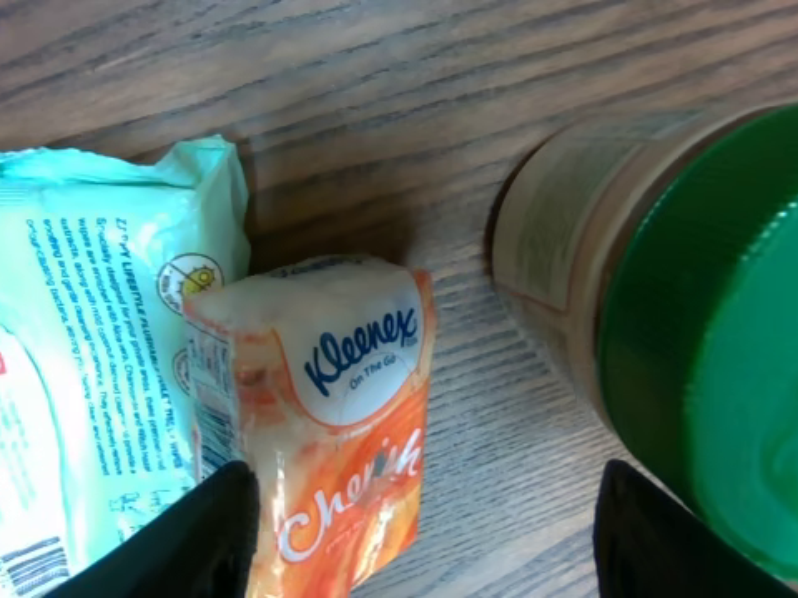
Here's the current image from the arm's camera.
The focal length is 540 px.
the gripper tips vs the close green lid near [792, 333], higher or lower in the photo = lower
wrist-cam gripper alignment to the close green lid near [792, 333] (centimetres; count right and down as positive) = [4.5, -4.1]
